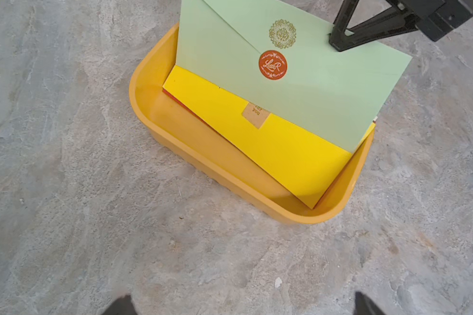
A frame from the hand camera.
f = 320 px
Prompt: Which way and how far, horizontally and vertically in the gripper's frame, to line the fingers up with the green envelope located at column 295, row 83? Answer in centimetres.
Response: Right 5.0 cm, then down 2.6 cm

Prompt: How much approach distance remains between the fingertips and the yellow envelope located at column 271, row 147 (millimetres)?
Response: About 242 mm

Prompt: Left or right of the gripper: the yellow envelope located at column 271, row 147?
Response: Right

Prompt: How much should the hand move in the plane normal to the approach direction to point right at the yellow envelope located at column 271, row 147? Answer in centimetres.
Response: Right 2.8 cm, then down 9.6 cm

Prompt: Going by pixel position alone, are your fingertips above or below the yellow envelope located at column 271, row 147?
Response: Below

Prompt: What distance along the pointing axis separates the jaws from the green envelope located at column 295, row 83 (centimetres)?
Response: About 24.4 cm

